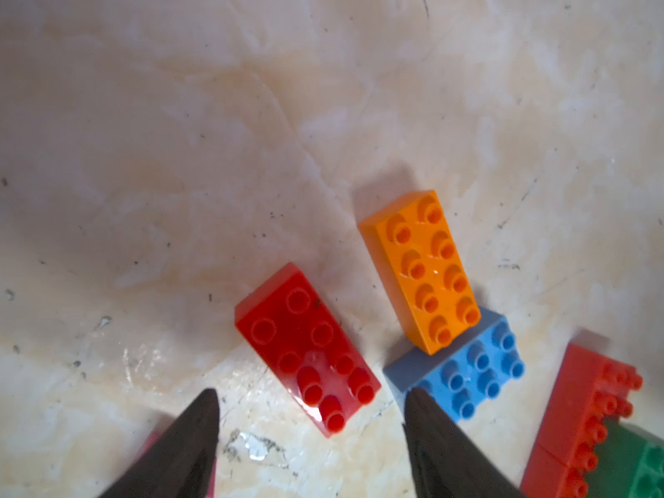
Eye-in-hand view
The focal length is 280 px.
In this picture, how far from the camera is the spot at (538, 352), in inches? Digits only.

7.2

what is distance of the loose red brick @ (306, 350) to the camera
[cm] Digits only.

11.2

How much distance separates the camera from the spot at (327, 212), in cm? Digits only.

12.8

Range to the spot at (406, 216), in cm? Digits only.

12.0

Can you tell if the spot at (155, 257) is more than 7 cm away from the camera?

Yes

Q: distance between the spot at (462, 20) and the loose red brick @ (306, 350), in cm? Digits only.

16.2

